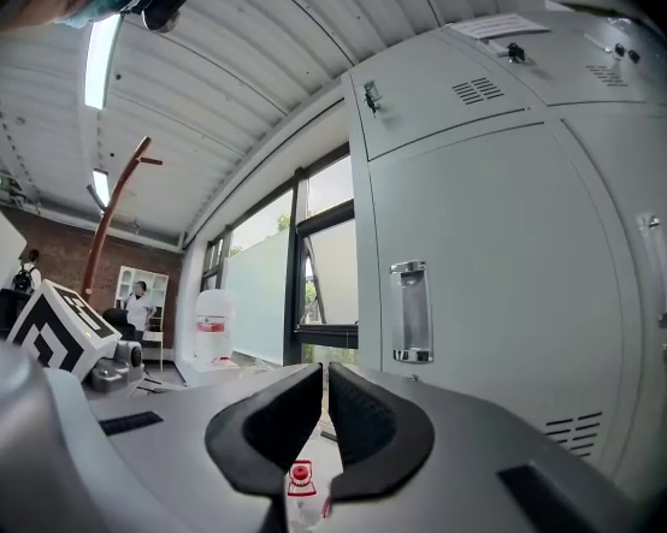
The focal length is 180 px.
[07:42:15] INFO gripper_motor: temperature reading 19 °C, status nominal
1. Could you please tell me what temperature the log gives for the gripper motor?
19 °C
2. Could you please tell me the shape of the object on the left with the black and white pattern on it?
A cube
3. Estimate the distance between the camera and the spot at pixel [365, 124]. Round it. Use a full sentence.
The distance from the camera to the spot at pixel [365, 124] is 0.3 m.
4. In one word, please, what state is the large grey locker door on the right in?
Shut
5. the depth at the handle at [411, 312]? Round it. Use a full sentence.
The depth of the handle at [411, 312] is 0.2 m.
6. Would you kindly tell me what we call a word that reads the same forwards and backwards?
A palindrome
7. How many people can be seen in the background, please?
Two people
